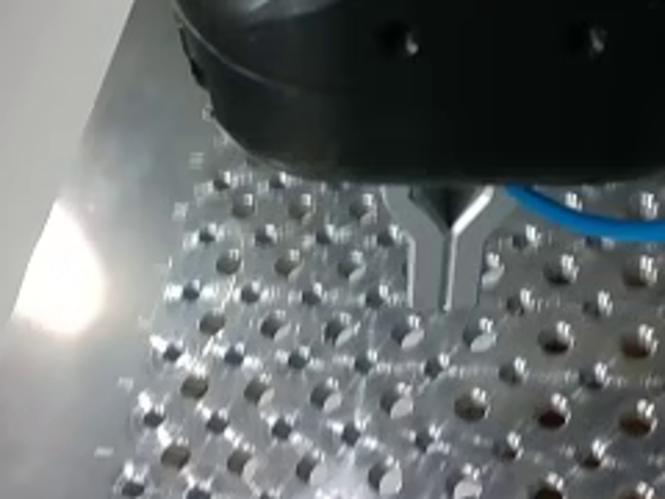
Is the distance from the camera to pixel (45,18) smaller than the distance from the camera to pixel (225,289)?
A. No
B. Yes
A
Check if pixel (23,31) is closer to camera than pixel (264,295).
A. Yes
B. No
B
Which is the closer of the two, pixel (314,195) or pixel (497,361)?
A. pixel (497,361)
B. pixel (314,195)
A
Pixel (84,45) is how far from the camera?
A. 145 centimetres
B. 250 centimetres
A
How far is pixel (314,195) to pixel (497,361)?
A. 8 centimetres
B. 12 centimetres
A
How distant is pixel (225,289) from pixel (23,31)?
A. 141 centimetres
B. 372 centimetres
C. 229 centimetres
A
